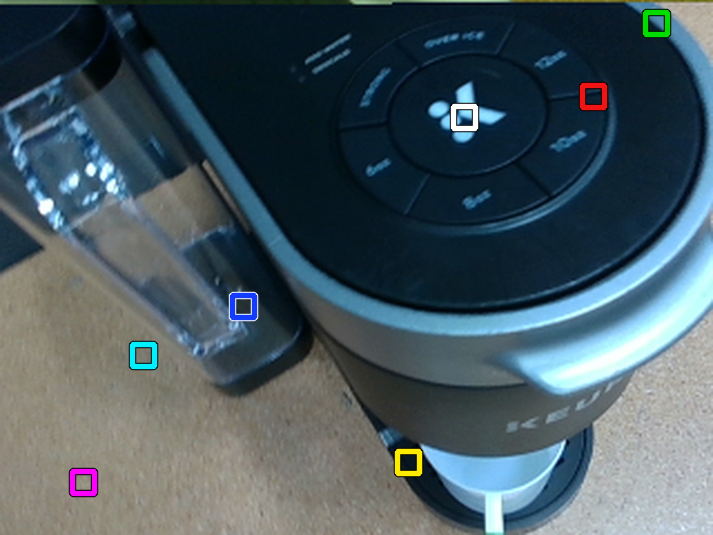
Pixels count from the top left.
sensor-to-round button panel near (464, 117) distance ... 16.9 centimeters
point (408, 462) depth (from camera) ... 41.0 centimeters
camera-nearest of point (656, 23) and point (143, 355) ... point (656, 23)
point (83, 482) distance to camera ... 46.8 centimeters
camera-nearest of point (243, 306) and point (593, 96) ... point (593, 96)
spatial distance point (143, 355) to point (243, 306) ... 11.2 centimeters
